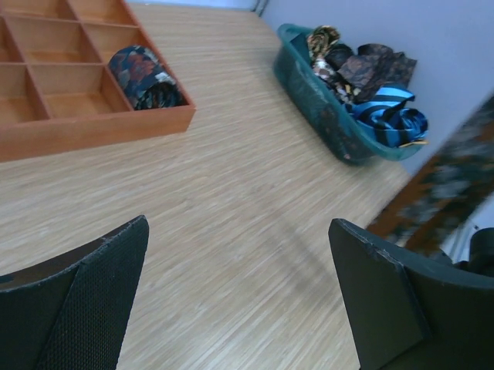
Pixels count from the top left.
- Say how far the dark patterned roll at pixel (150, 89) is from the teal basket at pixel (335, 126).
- ~347 millimetres
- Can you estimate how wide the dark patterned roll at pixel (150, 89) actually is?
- ~55 millimetres
